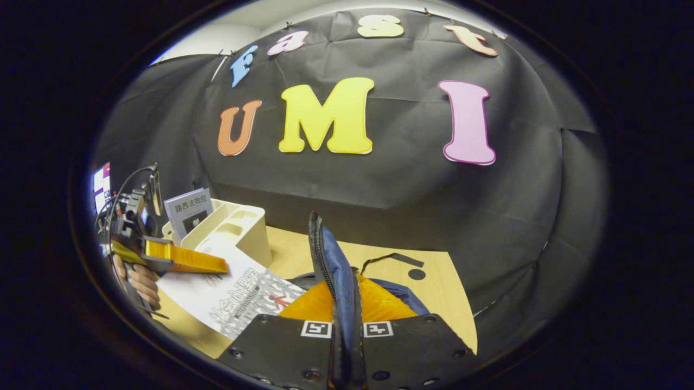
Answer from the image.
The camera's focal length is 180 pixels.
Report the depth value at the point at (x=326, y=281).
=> I'd say 11.7 centimetres.
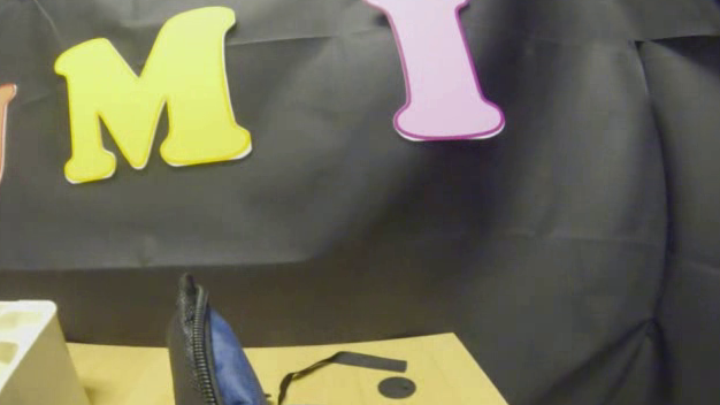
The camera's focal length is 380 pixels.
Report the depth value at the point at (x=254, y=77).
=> I'd say 53.6 centimetres.
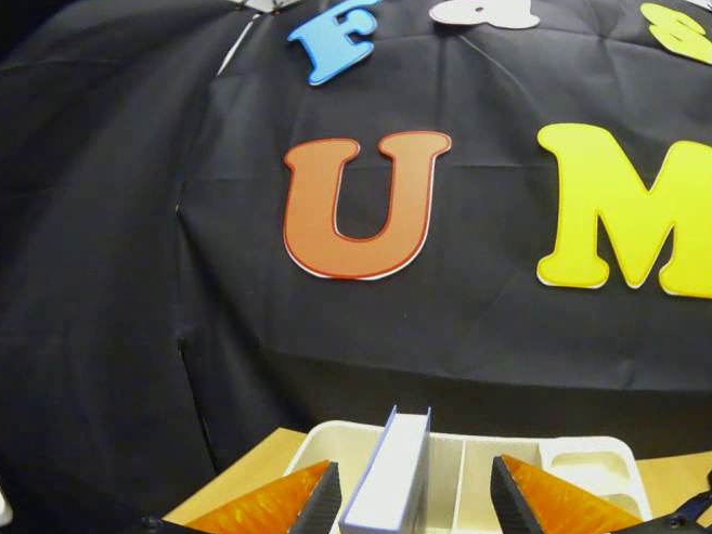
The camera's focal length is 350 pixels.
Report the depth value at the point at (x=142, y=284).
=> I'd say 63.6 centimetres.
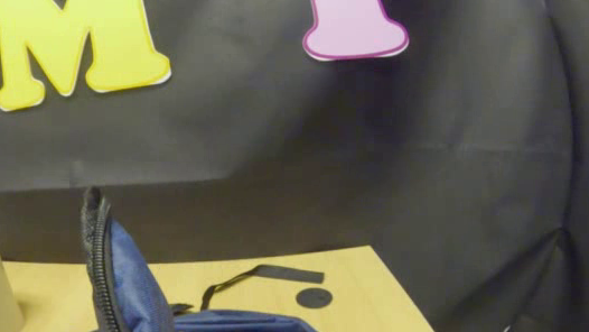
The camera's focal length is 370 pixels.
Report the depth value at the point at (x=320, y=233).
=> I'd say 64.7 centimetres.
